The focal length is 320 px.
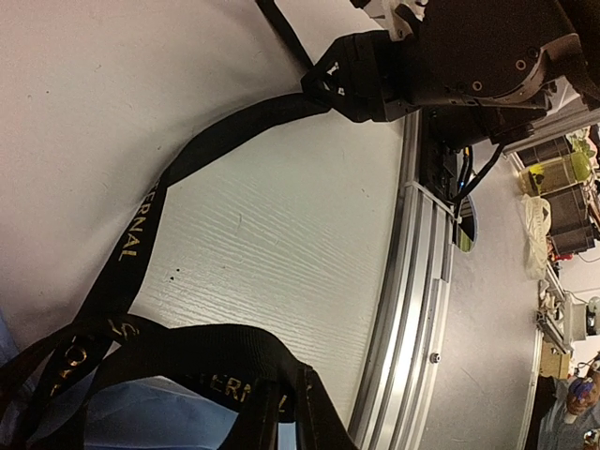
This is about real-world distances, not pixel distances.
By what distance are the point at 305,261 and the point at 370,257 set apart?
0.074 meters

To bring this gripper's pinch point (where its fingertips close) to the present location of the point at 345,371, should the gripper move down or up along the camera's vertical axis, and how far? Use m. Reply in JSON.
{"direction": "down", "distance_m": 0.074}

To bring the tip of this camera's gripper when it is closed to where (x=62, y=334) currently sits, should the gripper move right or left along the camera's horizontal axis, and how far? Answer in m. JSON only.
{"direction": "left", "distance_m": 0.103}

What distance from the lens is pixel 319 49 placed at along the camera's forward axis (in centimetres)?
31.0

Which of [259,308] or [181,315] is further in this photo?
[259,308]

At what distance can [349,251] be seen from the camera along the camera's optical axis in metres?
0.269

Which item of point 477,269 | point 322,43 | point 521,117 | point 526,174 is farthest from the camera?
point 526,174

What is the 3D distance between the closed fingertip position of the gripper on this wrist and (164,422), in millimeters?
107

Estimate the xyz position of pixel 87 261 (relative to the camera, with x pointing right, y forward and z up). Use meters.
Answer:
(-0.118, 0.158, -0.024)

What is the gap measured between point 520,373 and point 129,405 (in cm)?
62.1

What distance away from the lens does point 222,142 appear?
0.726 ft

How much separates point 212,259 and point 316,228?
9.1cm

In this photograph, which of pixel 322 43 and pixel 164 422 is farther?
pixel 322 43

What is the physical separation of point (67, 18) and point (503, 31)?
278mm

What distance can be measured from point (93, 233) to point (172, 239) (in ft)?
0.164

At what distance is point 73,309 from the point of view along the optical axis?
147 millimetres

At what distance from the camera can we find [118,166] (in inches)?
7.04

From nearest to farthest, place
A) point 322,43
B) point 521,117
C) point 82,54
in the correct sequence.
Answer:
point 82,54 → point 521,117 → point 322,43

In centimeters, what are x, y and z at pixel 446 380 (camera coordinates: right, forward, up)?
(17.2, 29.6, -17.9)

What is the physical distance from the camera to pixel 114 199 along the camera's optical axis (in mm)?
174

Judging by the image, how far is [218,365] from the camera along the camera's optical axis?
3.53 inches

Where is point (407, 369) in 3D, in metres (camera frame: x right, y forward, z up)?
(0.108, 0.264, -0.141)

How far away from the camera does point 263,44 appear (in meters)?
0.268

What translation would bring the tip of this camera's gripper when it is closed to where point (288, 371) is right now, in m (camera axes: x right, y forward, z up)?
(-0.001, -0.005, 0.006)

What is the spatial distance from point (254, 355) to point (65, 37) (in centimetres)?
24.4

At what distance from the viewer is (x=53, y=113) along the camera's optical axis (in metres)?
0.158

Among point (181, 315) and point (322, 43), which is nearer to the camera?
point (181, 315)
